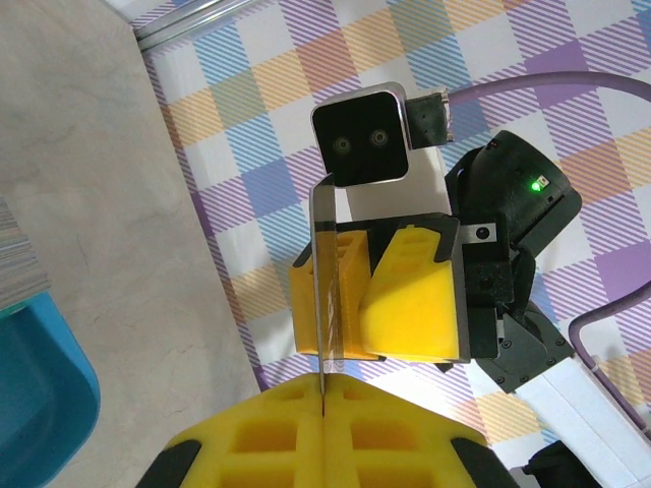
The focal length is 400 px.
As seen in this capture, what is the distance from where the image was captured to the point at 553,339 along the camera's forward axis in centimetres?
27.5

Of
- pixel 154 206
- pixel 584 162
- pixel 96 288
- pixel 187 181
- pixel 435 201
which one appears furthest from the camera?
pixel 187 181

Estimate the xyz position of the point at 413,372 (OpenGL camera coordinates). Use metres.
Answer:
(0.169, -0.230, -0.718)

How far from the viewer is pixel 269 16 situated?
726 millimetres

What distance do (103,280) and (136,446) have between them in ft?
0.544

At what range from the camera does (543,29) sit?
0.665m

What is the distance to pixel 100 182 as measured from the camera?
0.457 m

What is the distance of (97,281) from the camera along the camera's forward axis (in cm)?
39.8

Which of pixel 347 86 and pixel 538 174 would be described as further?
pixel 347 86

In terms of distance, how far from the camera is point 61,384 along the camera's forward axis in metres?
0.296

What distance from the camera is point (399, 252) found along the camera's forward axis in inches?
5.97

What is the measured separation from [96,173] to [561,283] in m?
0.722

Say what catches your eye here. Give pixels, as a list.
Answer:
- credit card (328, 305)

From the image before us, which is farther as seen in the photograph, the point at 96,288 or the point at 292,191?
the point at 292,191

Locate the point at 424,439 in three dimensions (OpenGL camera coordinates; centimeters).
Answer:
(1.7, -3.1, -6.3)

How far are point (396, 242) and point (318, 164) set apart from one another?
58.6cm

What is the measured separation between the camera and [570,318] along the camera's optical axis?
0.678m

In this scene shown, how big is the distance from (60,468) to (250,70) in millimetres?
676
